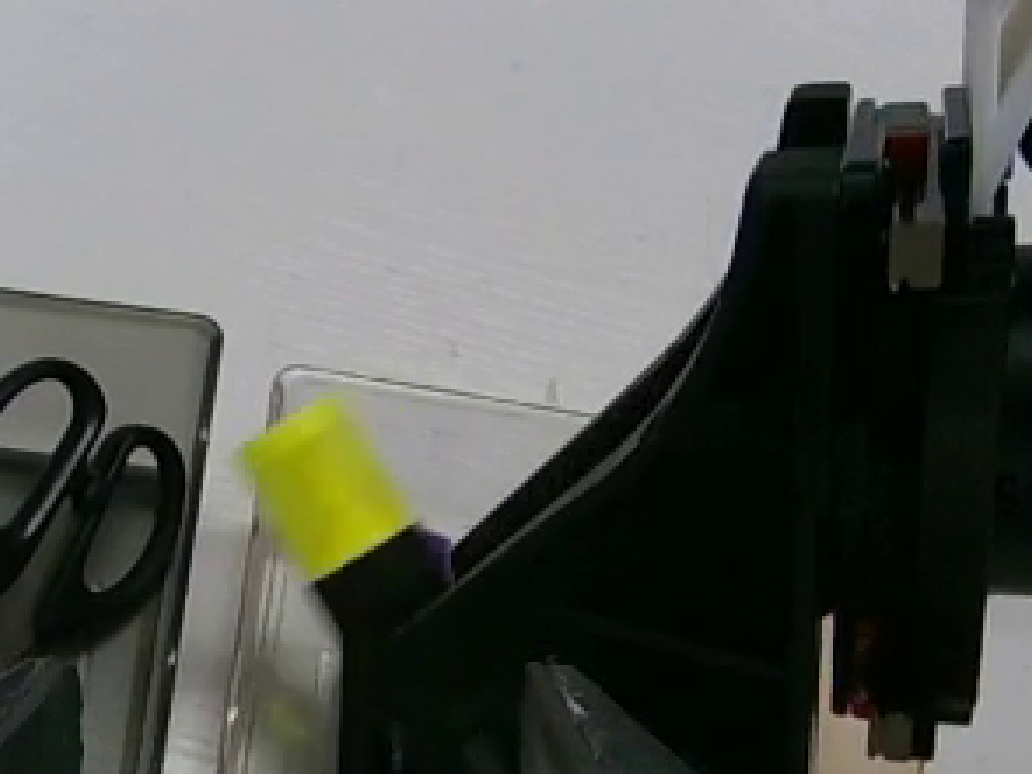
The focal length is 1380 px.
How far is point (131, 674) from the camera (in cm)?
34.0
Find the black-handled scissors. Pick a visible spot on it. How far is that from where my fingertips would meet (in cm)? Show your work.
Where the fingertips would meet: pixel (294, 693), depth: about 14.9 cm
Black-handled scissors: pixel (64, 614), depth: about 33.2 cm
Forward = object depth - fingertip depth = 33.2 - 14.9 = 18.3 cm
Right of the fingertips: about -6.2 cm
Down from the fingertips: about 0.2 cm
Total distance = sqrt(forward^2 + right^2 + down^2) = sqrt(18.3^2 + (-6.2)^2 + 0.2^2) = 19.3 cm
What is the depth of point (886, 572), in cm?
20.3
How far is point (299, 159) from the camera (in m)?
0.432
